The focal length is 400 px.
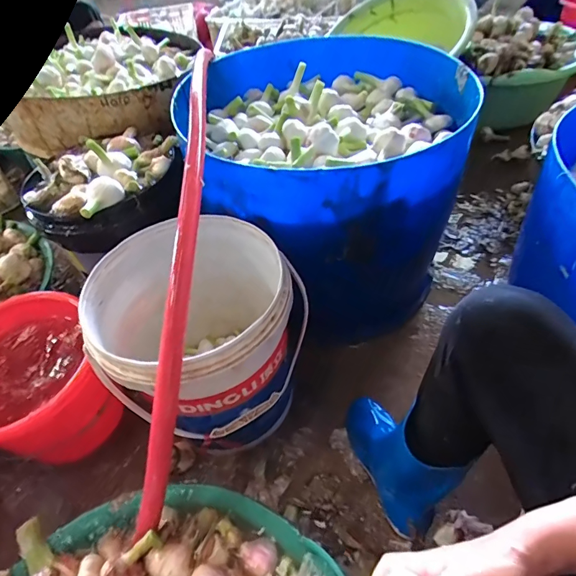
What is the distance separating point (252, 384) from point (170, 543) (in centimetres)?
22.5

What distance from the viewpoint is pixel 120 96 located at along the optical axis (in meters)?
0.855

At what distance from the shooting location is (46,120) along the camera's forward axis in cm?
87.9

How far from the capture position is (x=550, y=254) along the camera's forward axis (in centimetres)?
54.3

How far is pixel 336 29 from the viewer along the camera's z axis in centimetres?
142.9

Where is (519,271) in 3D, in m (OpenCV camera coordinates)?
(0.358, -0.025, 0.618)

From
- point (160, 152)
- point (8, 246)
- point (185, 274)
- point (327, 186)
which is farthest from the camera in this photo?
point (8, 246)

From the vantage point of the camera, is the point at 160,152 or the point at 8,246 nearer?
the point at 160,152

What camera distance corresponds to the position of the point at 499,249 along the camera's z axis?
1077mm

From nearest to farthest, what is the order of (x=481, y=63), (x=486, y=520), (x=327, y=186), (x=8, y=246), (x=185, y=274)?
(x=185, y=274)
(x=327, y=186)
(x=486, y=520)
(x=8, y=246)
(x=481, y=63)

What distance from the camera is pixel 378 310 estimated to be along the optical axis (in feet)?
2.783

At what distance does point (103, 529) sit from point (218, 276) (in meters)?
0.435

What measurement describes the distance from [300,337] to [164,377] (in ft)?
0.856

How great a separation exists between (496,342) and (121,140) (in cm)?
78.6

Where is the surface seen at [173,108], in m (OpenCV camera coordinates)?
(-0.222, -0.349, 0.777)

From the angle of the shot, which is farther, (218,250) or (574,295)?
(218,250)

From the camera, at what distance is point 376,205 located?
0.621 metres

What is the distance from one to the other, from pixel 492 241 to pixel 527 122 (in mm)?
707

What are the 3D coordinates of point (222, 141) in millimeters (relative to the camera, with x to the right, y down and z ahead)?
(-134, -300, 819)

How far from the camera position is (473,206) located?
1.195 meters

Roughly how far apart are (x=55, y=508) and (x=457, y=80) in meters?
1.123

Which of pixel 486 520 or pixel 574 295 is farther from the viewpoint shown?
pixel 486 520

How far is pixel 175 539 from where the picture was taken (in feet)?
1.701
